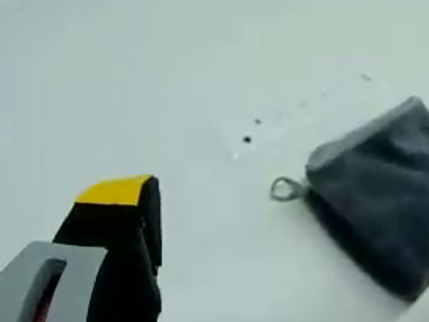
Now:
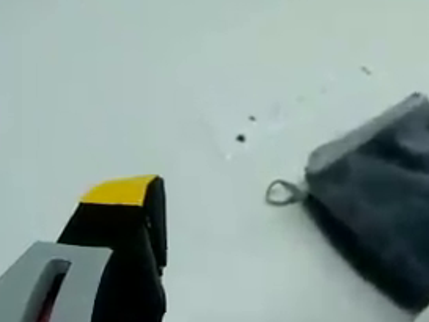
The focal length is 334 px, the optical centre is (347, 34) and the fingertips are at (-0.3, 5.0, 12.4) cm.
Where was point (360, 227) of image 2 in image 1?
[355, 219]
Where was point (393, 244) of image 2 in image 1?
[386, 235]
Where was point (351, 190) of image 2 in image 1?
[347, 185]
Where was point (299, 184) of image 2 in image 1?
[301, 181]
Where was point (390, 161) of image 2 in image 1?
[385, 159]
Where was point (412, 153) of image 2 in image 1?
[405, 152]
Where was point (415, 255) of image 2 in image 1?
[407, 246]
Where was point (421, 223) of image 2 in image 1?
[413, 217]
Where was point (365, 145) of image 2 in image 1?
[362, 144]
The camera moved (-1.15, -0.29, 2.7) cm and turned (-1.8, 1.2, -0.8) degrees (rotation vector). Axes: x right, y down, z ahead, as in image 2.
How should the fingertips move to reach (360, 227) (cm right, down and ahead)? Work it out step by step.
Same point in image 1: (355, 219)
Lens distortion: too large to triangulate
Depth by eye ≈ 23.7 cm
Right of the camera ≈ 1.1 cm
Down from the camera ≈ 15.6 cm
From the fingertips = (right, down, depth) − fingertips = (1.1, 15.6, 23.7) − (-0.3, 5.0, 12.4) = (1.4, 10.6, 11.3) cm
If I closed now, would that point be between the fingertips? no
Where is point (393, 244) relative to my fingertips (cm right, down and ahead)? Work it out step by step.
Same point in image 1: (386, 235)
Lens distortion: too large to triangulate
Depth by eye ≈ 22.6 cm
Right of the camera ≈ 3.7 cm
Down from the camera ≈ 16.7 cm
From the fingertips = (right, down, depth) − fingertips = (3.7, 16.7, 22.6) − (-0.3, 5.0, 12.4) = (4.0, 11.7, 10.2) cm
If I closed now, would that point be between the fingertips? no
